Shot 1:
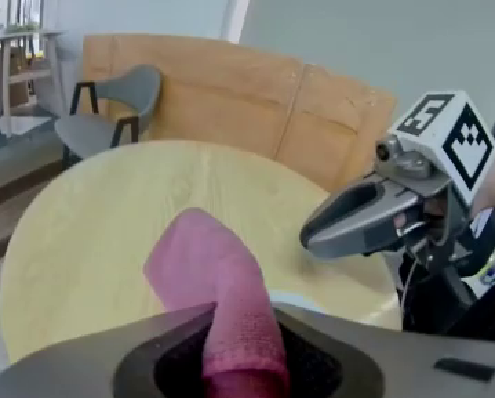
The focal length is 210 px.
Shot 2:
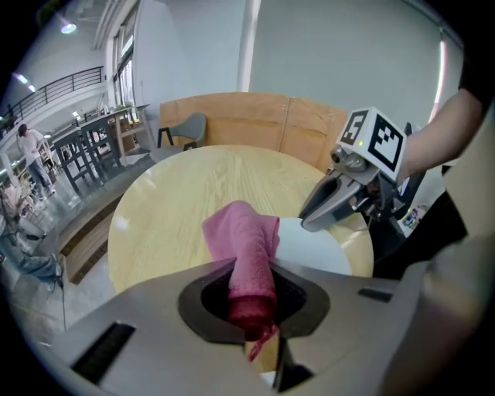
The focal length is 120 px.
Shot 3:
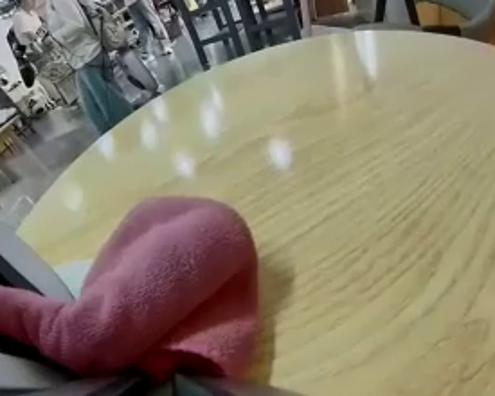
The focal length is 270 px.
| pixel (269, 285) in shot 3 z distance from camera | 13.2cm. |
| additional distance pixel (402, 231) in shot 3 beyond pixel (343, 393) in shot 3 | 4.7cm. |
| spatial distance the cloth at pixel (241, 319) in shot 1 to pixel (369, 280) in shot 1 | 33.8cm. |
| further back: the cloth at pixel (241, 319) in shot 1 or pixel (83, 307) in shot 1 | Pixel (83, 307) in shot 1. |
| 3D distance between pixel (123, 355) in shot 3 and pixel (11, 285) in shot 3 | 6.0cm. |
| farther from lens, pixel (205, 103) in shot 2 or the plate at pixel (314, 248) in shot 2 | Pixel (205, 103) in shot 2. |
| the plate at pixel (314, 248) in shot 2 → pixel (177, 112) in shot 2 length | 170.3cm. |
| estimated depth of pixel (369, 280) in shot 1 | 31.9cm. |
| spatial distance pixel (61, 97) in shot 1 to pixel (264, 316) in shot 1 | 221.5cm. |
